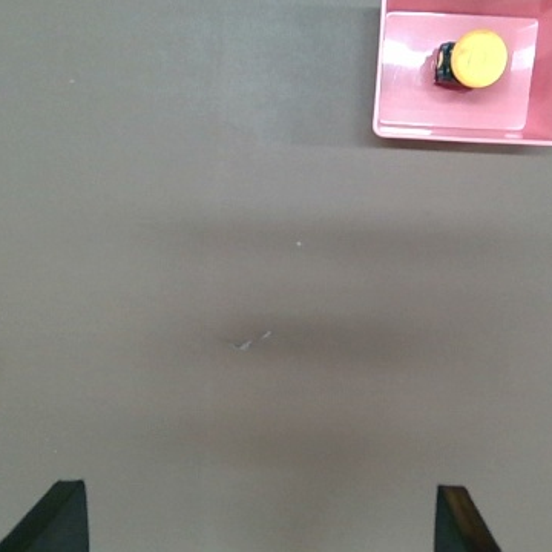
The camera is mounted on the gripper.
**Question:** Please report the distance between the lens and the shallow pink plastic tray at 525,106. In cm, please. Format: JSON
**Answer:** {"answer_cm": 49.8}

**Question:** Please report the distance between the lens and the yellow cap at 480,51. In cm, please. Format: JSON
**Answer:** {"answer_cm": 41.4}

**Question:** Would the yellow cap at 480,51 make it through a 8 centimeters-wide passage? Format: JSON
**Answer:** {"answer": true}

